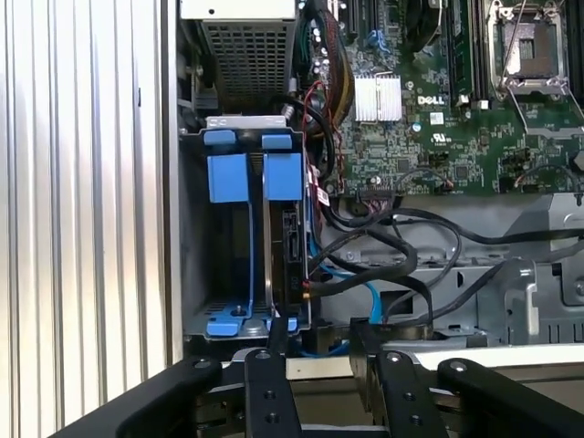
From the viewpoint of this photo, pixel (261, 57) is 23.6 centimeters away.
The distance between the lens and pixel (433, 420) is 7.5 centimeters.
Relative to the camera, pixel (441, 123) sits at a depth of 35.0 centimeters.
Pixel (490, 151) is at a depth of 35.5 centimeters.
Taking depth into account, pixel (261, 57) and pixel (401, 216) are 20.2 centimeters apart.
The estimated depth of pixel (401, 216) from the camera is 35.4 centimeters.
